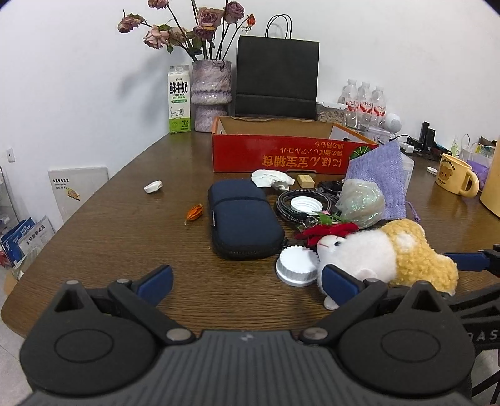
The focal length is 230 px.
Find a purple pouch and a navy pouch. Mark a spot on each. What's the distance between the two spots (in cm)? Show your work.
Purple pouch: at (381, 165), depth ~ 30.2 cm
Navy pouch: at (247, 230), depth ~ 22.5 cm
Difference across the image ~ 21.5 cm
Depth difference = 30.2 - 22.5 = 7.7 cm
Straight-line distance = sqrt(difference across the image**2 + depth difference**2) = sqrt(21.5**2 + 7.7**2) = 22.8 cm
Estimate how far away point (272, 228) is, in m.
0.228
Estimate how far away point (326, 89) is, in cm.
74.1
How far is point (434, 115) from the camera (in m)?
0.739
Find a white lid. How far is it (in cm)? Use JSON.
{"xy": [297, 262], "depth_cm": 20.1}
